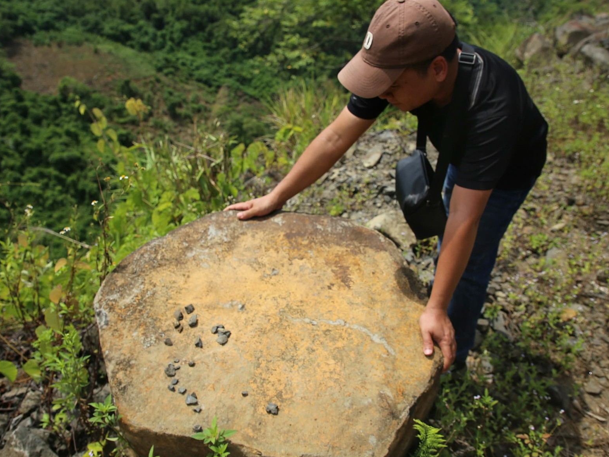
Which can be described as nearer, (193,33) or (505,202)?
(505,202)

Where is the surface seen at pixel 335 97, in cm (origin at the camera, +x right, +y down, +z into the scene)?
(41, -175, 595)

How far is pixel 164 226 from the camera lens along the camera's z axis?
9.47 feet

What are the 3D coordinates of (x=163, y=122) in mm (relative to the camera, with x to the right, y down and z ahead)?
(-2799, -2092, 8778)

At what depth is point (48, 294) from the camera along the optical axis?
8.39 ft

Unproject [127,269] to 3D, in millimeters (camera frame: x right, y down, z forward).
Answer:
(-841, 197, 2086)

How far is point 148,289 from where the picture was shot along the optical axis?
2.01m

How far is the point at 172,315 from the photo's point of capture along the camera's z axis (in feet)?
6.27

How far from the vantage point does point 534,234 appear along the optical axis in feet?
11.7

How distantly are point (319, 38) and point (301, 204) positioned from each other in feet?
21.2

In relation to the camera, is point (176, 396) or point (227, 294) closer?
point (176, 396)

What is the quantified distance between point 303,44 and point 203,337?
332 inches

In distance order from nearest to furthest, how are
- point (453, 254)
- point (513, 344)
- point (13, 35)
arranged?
1. point (453, 254)
2. point (513, 344)
3. point (13, 35)

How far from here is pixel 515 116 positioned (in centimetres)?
165

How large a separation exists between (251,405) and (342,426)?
341 mm

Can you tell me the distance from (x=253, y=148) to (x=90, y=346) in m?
1.97

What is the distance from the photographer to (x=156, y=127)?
9033 mm

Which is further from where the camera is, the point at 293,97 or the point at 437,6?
the point at 293,97

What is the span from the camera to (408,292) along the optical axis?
6.70 feet

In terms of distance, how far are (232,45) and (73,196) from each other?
18.8ft

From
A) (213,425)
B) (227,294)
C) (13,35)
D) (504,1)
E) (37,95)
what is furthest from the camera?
(504,1)

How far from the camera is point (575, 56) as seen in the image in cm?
675

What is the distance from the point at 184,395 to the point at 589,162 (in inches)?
168
